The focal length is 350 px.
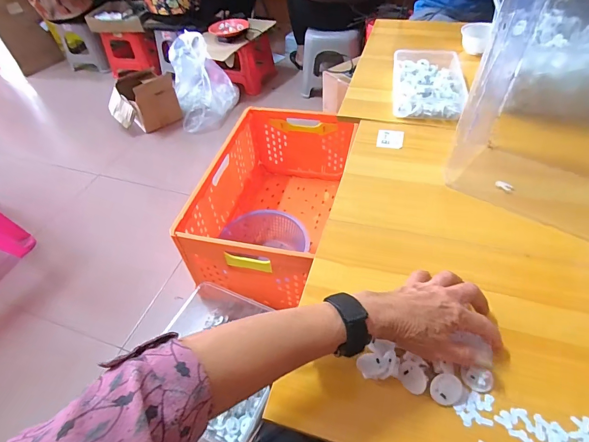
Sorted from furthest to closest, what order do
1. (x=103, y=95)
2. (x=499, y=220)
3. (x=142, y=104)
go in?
(x=103, y=95)
(x=142, y=104)
(x=499, y=220)

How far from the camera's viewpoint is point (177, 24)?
1712 mm

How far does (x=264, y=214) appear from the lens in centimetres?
114.0

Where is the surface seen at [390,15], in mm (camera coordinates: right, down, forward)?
(425, -909, 1525)

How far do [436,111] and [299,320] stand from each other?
58.4 cm

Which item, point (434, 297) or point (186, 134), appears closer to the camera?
point (434, 297)

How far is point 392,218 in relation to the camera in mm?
593

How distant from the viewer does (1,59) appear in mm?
2129

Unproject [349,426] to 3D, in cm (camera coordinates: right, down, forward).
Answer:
(6.0, 22.3, 37.5)

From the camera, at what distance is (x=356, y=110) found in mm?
777

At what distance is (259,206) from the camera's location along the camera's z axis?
4.229 feet

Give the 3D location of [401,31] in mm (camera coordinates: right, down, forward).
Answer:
(427, -756, 1377)

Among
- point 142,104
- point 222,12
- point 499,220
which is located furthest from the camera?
point 222,12

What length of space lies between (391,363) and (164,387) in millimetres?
240

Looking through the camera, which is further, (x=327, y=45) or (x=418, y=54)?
(x=327, y=45)

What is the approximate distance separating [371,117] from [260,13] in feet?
6.754

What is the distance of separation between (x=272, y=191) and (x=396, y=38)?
0.792 meters

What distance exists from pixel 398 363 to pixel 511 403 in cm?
12.0

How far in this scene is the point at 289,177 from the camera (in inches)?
54.26

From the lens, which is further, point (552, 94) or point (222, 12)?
point (222, 12)

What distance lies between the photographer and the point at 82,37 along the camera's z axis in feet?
6.712

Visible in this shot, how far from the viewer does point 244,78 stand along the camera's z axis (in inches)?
71.76
